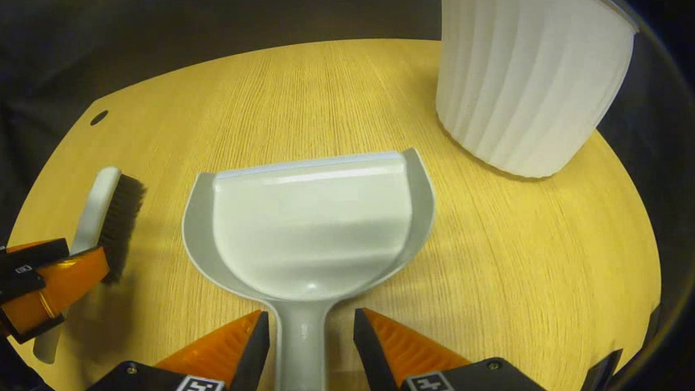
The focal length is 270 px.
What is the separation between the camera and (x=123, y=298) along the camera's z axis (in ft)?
0.593

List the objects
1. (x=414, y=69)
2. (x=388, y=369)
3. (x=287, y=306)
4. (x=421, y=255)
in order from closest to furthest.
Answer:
1. (x=388, y=369)
2. (x=287, y=306)
3. (x=421, y=255)
4. (x=414, y=69)

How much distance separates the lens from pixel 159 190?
0.263 metres

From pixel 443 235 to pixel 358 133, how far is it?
16.3cm

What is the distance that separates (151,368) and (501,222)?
0.285 meters

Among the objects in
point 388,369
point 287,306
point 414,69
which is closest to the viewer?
point 388,369

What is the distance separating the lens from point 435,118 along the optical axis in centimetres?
32.0

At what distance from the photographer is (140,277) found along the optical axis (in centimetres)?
19.7

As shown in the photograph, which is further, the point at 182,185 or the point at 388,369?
the point at 182,185

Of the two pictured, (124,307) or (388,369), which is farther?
(124,307)

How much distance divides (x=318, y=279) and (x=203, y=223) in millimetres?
116

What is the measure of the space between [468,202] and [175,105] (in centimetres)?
47.8

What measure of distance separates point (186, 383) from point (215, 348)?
36 mm

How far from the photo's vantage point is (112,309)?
17.1 cm

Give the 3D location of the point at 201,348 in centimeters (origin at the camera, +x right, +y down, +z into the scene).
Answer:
(-6.3, 7.9, 8.8)

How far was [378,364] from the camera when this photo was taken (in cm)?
9.1

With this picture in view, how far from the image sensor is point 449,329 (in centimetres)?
17.6

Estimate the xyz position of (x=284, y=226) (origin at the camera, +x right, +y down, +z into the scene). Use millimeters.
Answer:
(-54, 30, 221)

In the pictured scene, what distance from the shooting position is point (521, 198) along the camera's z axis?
0.809 feet

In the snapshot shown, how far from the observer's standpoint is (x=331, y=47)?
449mm

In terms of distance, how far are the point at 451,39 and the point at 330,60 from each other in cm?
28.1

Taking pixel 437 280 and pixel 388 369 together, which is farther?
pixel 437 280

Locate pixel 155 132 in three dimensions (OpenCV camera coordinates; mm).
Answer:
(-301, -118, 333)
